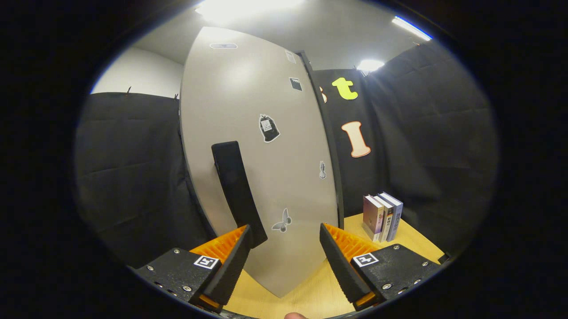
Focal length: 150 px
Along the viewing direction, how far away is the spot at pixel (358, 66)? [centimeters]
approximately 92.5 centimeters

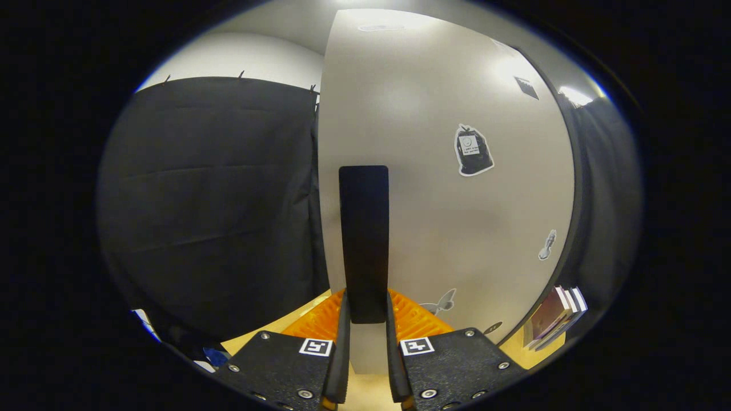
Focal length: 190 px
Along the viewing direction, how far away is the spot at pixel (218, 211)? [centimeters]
approximately 62.3 centimeters

